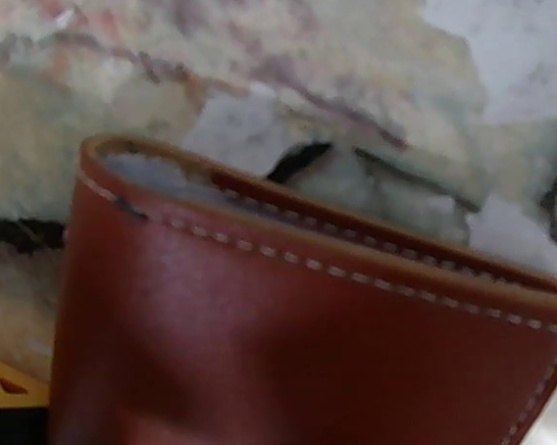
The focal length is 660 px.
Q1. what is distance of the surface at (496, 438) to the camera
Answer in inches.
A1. 3.6

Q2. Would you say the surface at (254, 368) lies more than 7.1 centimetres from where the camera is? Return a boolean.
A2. True

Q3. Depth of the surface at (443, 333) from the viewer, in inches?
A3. 3.3

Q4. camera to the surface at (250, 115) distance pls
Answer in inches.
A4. 3.7

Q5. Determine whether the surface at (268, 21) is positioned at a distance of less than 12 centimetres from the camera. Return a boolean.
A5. True

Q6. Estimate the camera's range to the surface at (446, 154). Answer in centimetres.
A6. 9.1

